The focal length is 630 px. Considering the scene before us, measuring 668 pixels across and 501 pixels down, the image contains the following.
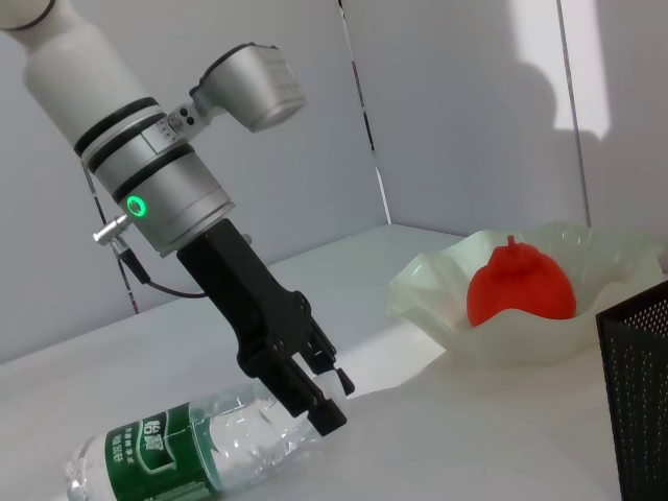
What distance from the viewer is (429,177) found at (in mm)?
855

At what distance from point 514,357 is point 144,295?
0.557 metres

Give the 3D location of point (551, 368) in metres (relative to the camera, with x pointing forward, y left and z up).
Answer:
(0.466, -0.154, -0.086)

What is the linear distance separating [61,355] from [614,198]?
0.637 metres

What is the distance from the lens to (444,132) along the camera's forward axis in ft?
2.594

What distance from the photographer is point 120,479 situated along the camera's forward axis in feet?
1.234

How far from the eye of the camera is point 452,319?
561 mm

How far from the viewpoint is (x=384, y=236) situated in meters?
0.928

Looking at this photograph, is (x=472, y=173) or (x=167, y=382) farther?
(x=472, y=173)

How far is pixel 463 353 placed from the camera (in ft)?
1.627

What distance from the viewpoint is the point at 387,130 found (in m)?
0.908

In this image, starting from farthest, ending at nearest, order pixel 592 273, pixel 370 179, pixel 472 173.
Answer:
pixel 370 179
pixel 472 173
pixel 592 273

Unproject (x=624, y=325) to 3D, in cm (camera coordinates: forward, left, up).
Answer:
(27.5, -12.2, -3.2)

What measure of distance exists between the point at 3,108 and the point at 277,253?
39.3cm

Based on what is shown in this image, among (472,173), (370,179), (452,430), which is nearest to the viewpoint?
(452,430)

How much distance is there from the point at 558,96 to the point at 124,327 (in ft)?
1.895

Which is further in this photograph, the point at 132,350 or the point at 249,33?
the point at 249,33

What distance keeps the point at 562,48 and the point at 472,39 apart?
0.126 meters

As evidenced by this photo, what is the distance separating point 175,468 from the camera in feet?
1.249

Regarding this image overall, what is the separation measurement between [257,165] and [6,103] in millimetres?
316

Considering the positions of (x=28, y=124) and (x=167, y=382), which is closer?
(x=167, y=382)

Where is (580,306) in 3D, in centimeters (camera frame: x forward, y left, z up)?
(54.3, -20.5, -4.6)

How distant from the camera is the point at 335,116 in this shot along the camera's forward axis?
933mm
